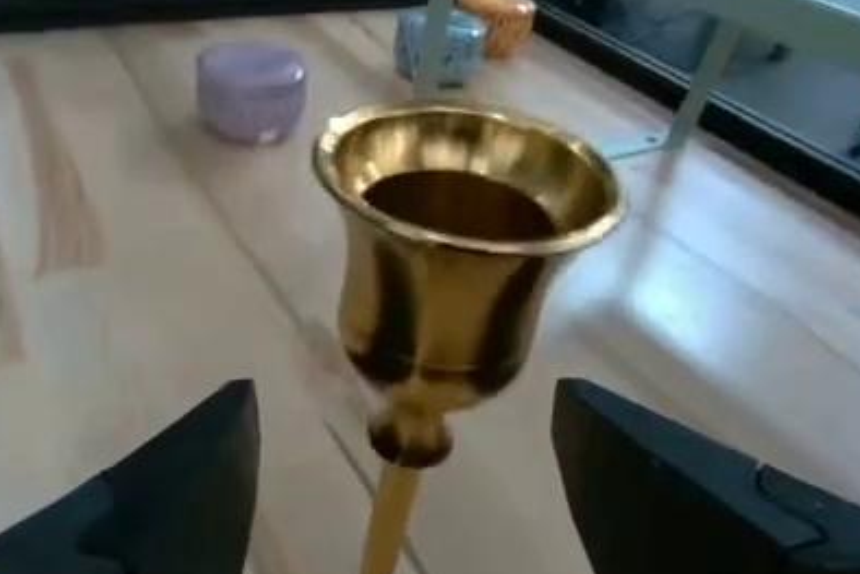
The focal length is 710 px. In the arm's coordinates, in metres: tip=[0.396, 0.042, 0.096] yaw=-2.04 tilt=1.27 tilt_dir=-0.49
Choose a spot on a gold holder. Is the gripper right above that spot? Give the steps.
Gold holder: pixel (476, 195)
Going straight down, the gripper lands: below the picture
Offset right in the picture ≈ 0.004 m
Offset up in the picture ≈ 0.010 m
Picture right, in the arm's axes = (cos(yaw), sin(yaw)) = (cos(-2.04), sin(-2.04)) = (-0.452, -0.892)
Picture up, in the arm's axes = (-sin(yaw), cos(yaw)) = (0.892, -0.452)
Move = offset right * picture right + offset up * picture up = 0.004 * (-0.452, -0.892) + 0.010 * (0.892, -0.452) = (0.007, -0.008) m
Target = tip + move = (0.396, 0.042) + (0.007, -0.008) = (0.403, 0.034) m
Distance to move = sqrt(0.007^2 + (-0.008)^2) = 0.011 m
Lined up (within 0.02 m)? 0.011 < 0.02, so yes
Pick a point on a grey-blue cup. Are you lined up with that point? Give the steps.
Grey-blue cup: pixel (468, 29)
Going straight down, the gripper lands: below the picture
Offset right in the picture ≈ 0.070 m
Offset up in the picture ≈ 0.412 m
Picture right, in the arm's axes = (cos(yaw), sin(yaw)) = (cos(-2.04), sin(-2.04)) = (-0.452, -0.892)
Picture up, in the arm's axes = (-sin(yaw), cos(yaw)) = (0.892, -0.452)
Move = offset right * picture right + offset up * picture up = 0.070 * (-0.452, -0.892) + 0.412 * (0.892, -0.452) = (0.336, -0.249) m
Target = tip + move = (0.396, 0.042) + (0.336, -0.249) = (0.732, -0.207) m
Distance to move = sqrt(0.336^2 + (-0.249)^2) = 0.418 m
Lined up (within 0.02 m)? 0.418 >= 0.02, so no
